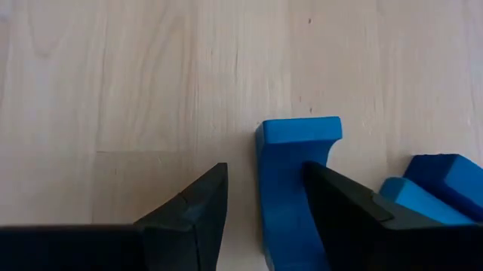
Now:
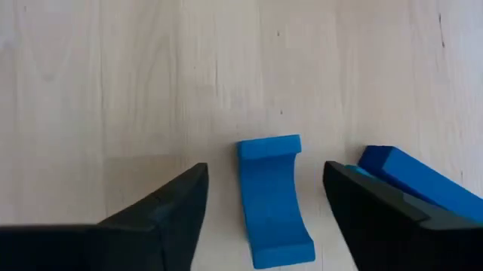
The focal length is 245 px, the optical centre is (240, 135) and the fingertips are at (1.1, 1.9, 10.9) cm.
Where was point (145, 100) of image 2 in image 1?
[151, 87]
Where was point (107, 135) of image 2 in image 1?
[103, 126]
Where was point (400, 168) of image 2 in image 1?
[465, 181]
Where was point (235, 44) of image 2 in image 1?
[260, 29]
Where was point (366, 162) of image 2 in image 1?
[415, 174]
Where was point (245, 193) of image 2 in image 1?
[264, 191]
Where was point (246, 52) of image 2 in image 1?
[272, 38]
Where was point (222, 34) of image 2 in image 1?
[245, 16]
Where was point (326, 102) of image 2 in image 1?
[364, 101]
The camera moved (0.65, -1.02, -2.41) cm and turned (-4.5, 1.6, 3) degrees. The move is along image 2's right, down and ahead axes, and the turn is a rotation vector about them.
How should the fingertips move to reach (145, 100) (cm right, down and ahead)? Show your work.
Match in image 1: (151, 87)
Lens distortion: small
With the camera's turn undone = (151, 87) rotated by (4.5, -1.6, -3) degrees = (138, 71)
Disparity in y = 71 - 100 = -29 px
Pixels from centre = 71 - 135 = -64 px
Depth = (focal length * move down - pixels from centre * move ahead) / disparity = (245 * (-1.02) - (-64) * (-2.41)) / (-29) = (-249.9 - 154.24) / (-29) = -404.14 / (-29) = 13.9 cm
Right of the camera = (x - centre x) * depth / focal length = (145 - 240) * 13.9 / 245 = -5.4 cm
Down from the camera = (y - centre y) * depth / focal length = (100 - 135) * 13.9 / 245 = -2.0 cm
Offset = (right, down, depth) - fingertips = (-5.4, -2.0, 13.9) - (1.1, 1.9, 10.9) = (-6.5, -3.9, 3.0) cm
Would closing now pinch that exact spot? no
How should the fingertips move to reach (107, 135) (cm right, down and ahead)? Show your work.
Match in image 1: (103, 126)
Lens distortion: small
With the camera's turn undone = (103, 126) rotated by (4.5, -1.6, -3) degrees = (92, 114)
Disparity in y = 114 - 135 = -21 px
Pixels from centre = 114 - 135 = -21 px
Depth = (focal length * move down - pixels from centre * move ahead) / disparity = (245 * (-1.02) - (-21) * (-2.41)) / (-21) = (-249.9 - 50.61) / (-21) = -300.51 / (-21) = 14.3 cm
Right of the camera = (x - centre x) * depth / focal length = (107 - 240) * 14.3 / 245 = -7.8 cm
Down from the camera = (y - centre y) * depth / focal length = (135 - 135) * 14.3 / 245 = 0.0 cm
Offset = (right, down, depth) - fingertips = (-7.8, 0.0, 14.3) - (1.1, 1.9, 10.9) = (-8.9, -1.9, 3.4) cm
Would closing now pinch that exact spot? no
